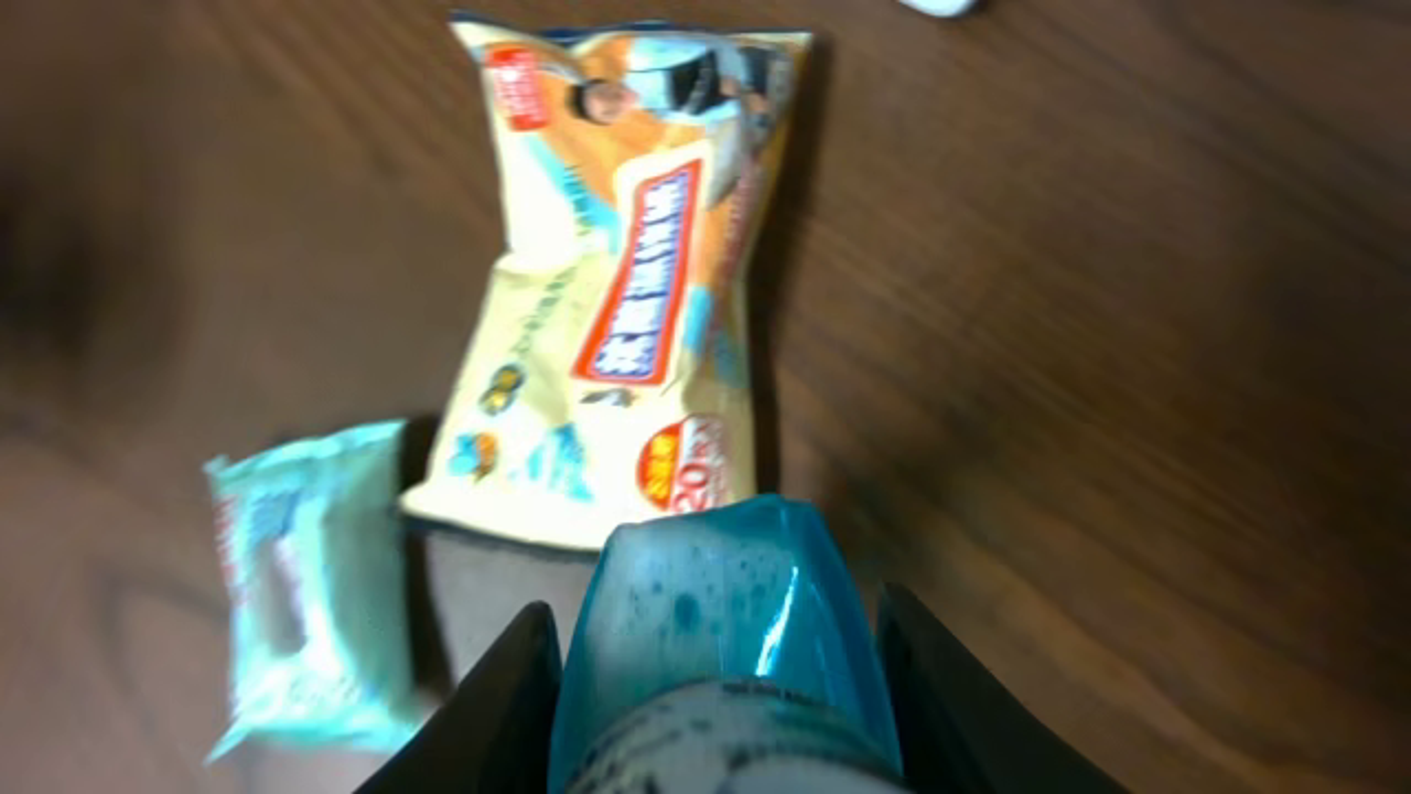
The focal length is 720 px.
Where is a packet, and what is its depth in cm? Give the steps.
Pixel: (305, 497)
Endpoints: (298, 442), (313, 743)
Size in the image = √((313 - 298)² + (743 - 442)²) = 301 px
Actual size ≈ 11.3 cm
Depth = focal length × actual size / size in the image = 720 × 11.3 / 301 = 27.0 cm
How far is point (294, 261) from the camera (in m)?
0.320
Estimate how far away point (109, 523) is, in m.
0.316
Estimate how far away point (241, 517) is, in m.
0.268
